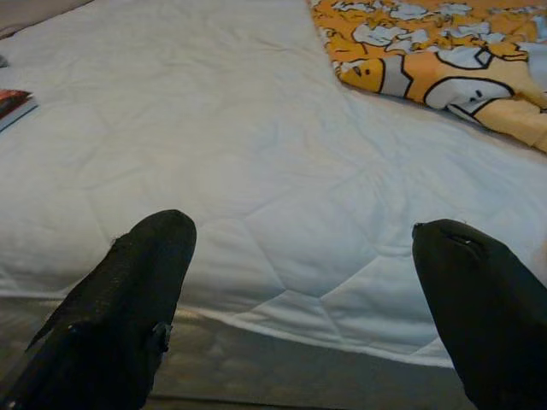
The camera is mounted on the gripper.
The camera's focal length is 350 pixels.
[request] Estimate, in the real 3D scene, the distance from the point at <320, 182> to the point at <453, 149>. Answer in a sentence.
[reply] I'd say 210 mm.
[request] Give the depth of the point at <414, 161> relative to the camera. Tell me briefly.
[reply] Close to 467 mm.
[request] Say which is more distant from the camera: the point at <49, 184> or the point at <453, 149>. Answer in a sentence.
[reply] The point at <453, 149> is more distant.
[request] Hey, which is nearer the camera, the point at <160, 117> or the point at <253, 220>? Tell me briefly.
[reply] Closer: the point at <253, 220>
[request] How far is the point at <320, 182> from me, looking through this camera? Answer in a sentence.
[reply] It's 434 mm away.
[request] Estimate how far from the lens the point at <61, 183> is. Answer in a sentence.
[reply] That's 421 mm.
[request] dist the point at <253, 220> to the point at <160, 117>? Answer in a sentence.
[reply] That's roughly 264 mm.
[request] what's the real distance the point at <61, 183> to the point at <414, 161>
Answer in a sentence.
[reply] I get 451 mm.
